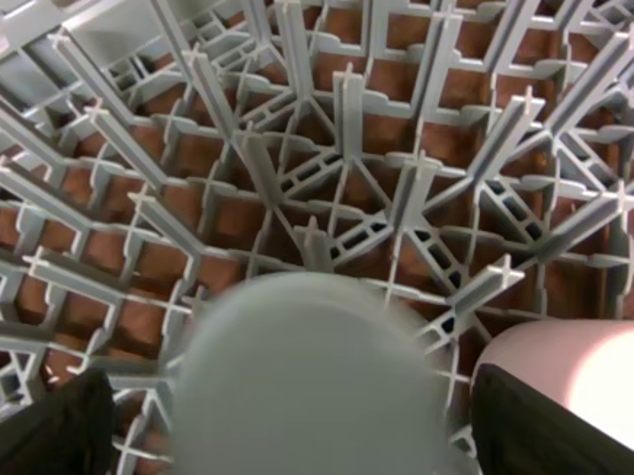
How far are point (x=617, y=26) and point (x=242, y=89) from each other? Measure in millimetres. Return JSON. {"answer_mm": 227}
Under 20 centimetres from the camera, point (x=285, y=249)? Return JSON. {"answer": false}
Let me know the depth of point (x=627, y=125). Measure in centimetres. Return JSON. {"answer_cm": 27.2}
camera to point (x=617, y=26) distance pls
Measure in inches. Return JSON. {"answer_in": 11.5}
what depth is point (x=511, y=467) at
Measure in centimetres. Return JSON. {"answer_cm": 8.6}
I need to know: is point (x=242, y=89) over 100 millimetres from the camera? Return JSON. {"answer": true}
